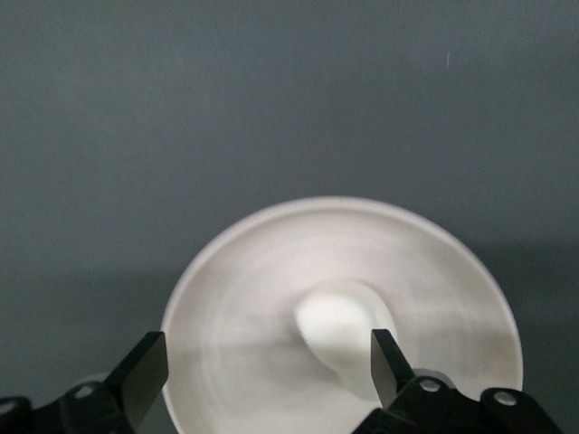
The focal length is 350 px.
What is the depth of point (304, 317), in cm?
21.6
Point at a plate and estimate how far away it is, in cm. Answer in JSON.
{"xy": [235, 271], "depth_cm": 21.1}
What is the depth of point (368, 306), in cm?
20.9
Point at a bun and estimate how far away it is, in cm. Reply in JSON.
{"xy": [341, 328], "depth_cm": 21.3}
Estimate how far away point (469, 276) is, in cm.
19.0
